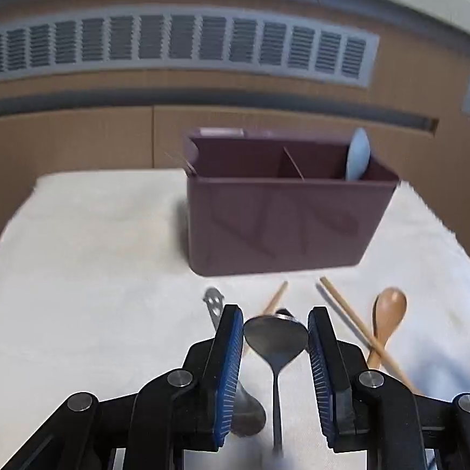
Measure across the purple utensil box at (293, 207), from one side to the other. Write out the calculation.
Physical span: about 12.8 cm
Edge pixels: (291, 135), (295, 269)
Span in pixels = sqrt((295 - 291)^2 + (269 - 135)^2) = 134 px
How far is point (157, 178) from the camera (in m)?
0.41
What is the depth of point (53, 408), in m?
0.17
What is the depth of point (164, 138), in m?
0.42
